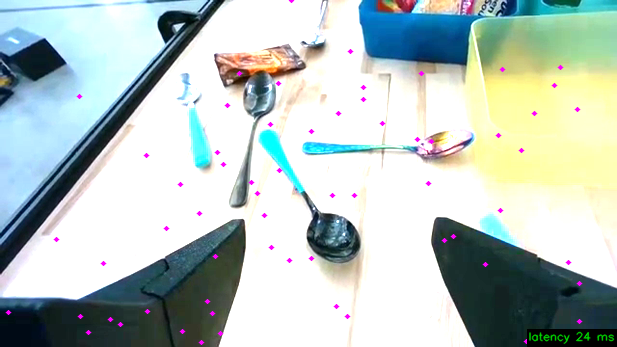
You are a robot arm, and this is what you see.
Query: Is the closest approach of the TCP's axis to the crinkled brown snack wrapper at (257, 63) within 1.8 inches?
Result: No.
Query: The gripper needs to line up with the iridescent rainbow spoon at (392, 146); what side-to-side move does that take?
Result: Right 3.0 inches.
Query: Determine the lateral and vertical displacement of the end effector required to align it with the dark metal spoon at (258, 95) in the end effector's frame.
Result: Left 3.1 inches and up 0.6 inches.
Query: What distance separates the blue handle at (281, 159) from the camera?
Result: 13.5 inches.
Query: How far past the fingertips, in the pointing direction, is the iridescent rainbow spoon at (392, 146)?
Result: 9.0 inches.
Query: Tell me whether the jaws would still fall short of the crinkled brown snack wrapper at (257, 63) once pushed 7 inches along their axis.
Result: Yes.
